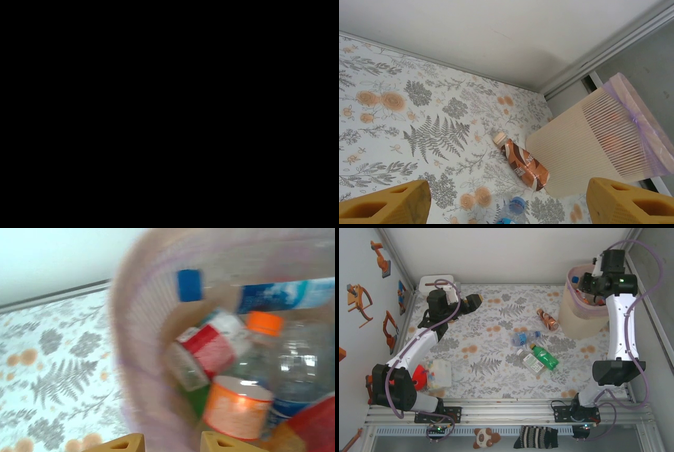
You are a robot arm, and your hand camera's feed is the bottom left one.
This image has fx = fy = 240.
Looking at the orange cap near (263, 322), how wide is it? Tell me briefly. Best guess: 1.9 cm.
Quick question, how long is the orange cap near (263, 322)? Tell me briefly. Maybe 3.2 cm.
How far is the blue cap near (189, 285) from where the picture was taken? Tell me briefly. I'd say 24.5 cm.
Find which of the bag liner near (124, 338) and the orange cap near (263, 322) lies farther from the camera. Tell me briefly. The orange cap is the more distant one.
